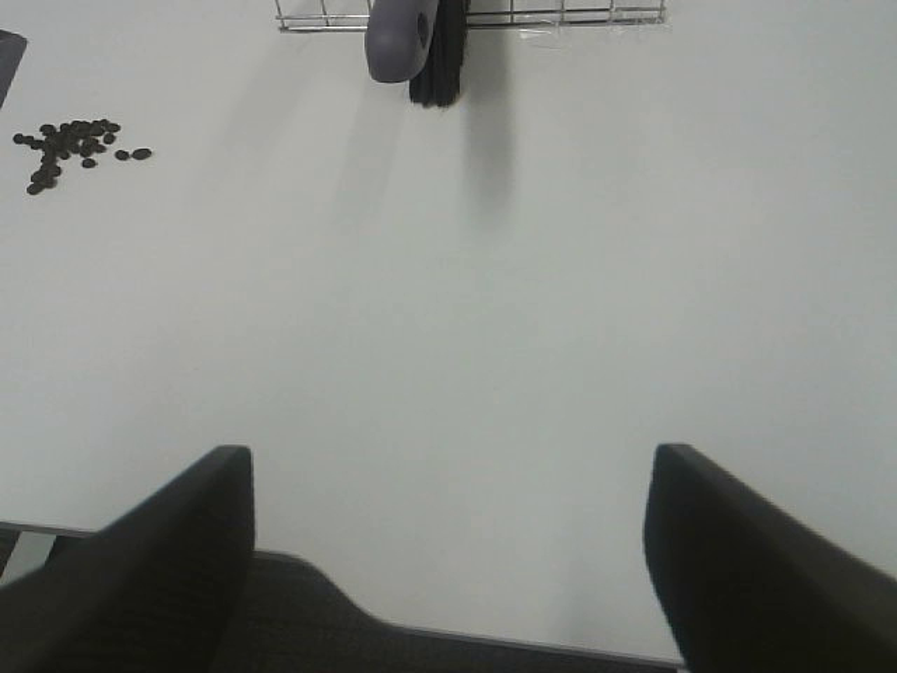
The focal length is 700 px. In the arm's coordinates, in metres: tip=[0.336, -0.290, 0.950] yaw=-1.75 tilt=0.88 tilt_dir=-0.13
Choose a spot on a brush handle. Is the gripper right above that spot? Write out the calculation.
Brush handle: pixel (400, 27)
Spot straight below the gripper: (470, 628)
Offset right in the picture: about -0.025 m
Offset up in the picture: about 0.252 m
Picture right, in the arm's axes = (cos(yaw), sin(yaw)) = (cos(-1.75), sin(-1.75)) = (-0.178, -0.984)
Picture up, in the arm's axes = (-sin(yaw), cos(yaw)) = (0.984, -0.178)
Move = offset right * picture right + offset up * picture up = -0.025 * (-0.178, -0.984) + 0.252 * (0.984, -0.178) = (0.252, -0.020) m
Goal = tip + move = (0.336, -0.290) + (0.252, -0.020) = (0.588, -0.310) m
Distance to move = sqrt(0.252^2 + (-0.020)^2) = 0.253 m
Lined up (within 0.02 m)? 0.253 >= 0.02, so no
